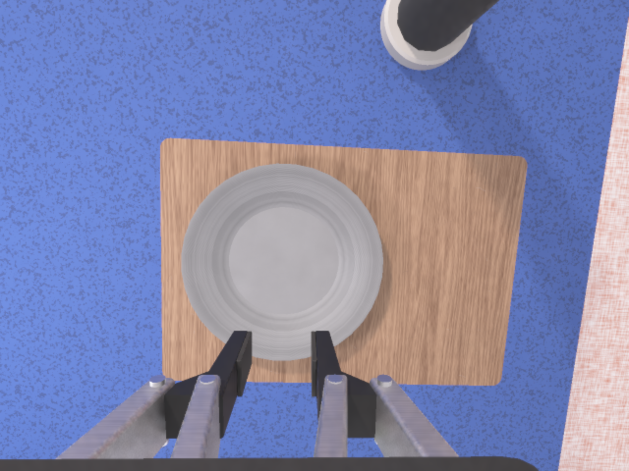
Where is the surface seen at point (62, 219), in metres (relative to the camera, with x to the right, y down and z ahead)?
(-0.269, -0.017, 0.393)

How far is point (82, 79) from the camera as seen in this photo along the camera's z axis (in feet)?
1.230

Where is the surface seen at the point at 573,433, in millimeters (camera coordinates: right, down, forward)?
(910, 696, 1294)

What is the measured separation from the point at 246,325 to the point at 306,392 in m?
0.111

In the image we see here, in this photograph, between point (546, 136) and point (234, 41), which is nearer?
point (234, 41)

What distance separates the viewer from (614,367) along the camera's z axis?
49.87 inches

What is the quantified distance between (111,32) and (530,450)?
2.216ft

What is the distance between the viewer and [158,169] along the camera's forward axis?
39.1cm

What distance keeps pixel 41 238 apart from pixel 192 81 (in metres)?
0.233

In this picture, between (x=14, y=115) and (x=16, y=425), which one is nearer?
(x=14, y=115)

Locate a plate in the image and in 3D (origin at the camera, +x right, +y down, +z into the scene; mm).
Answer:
(282, 259), at (-35, 27, 406)

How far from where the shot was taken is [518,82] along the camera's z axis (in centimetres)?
39.7

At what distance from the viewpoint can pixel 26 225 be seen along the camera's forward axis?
39.2cm

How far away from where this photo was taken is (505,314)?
0.433 meters

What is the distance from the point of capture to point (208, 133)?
1.274 ft

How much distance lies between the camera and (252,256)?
15.91 inches

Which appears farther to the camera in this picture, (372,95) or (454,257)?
(454,257)

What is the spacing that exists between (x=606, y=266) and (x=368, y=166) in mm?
1231
